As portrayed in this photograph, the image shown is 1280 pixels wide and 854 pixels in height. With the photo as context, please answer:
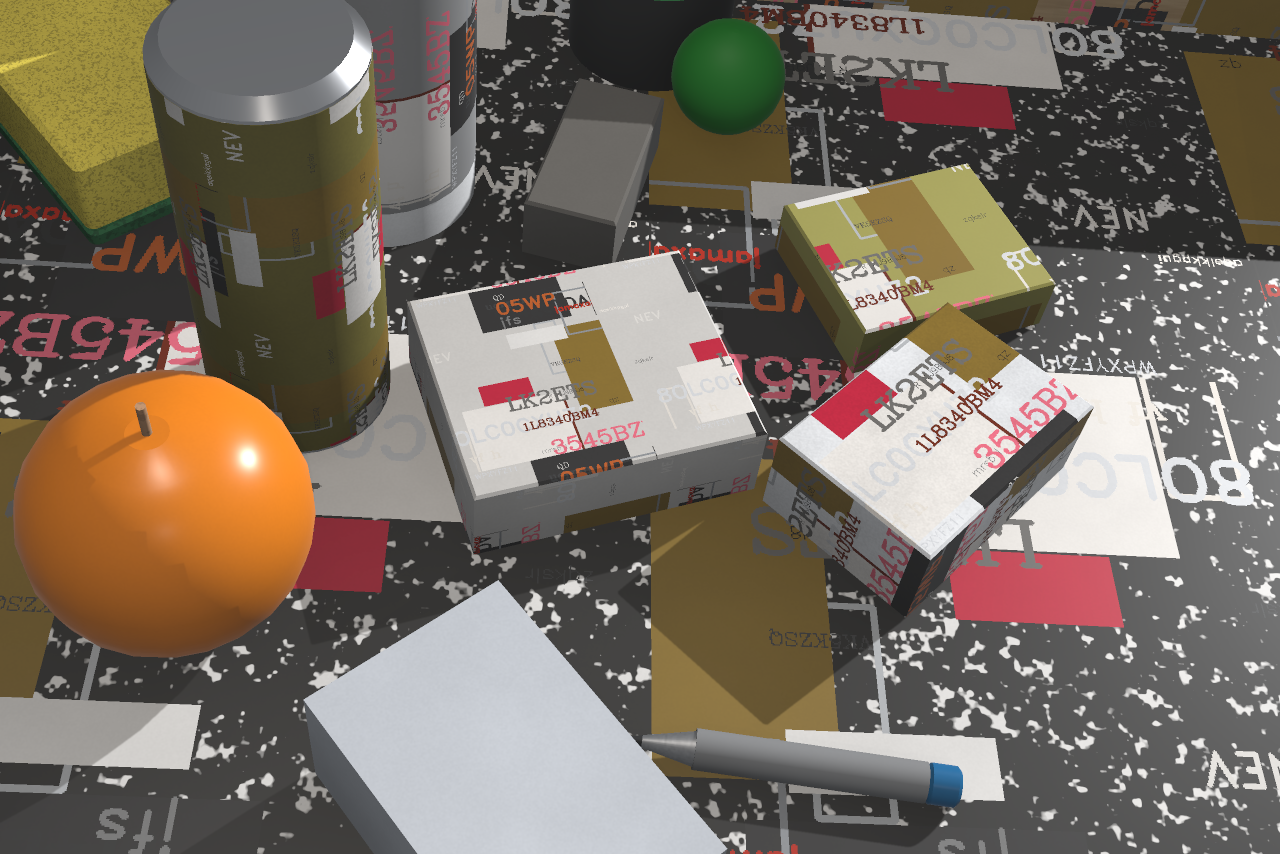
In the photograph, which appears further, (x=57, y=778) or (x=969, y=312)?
(x=969, y=312)

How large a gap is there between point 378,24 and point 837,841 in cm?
25.5

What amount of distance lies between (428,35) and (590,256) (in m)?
0.092

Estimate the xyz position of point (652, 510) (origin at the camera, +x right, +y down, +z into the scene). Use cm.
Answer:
(0.4, 2.4, 45.7)

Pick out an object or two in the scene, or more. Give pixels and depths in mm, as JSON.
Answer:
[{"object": "box", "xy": [910, 260], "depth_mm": 503}]

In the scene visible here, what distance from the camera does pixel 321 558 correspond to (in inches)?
17.30

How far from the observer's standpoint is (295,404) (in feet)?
1.435

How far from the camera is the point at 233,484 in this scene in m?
0.377

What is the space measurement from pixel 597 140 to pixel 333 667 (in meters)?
0.199

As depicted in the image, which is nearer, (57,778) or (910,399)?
(57,778)

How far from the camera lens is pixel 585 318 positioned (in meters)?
0.465

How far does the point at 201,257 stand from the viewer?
399 mm

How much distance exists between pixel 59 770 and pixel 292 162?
0.536 ft

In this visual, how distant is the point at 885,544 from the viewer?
43.1 centimetres

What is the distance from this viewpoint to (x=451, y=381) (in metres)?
0.446

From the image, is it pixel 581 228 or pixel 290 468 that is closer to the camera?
pixel 290 468

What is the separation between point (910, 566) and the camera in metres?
0.428

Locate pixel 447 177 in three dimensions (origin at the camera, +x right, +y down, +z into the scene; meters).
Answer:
(-0.062, -0.080, 0.504)
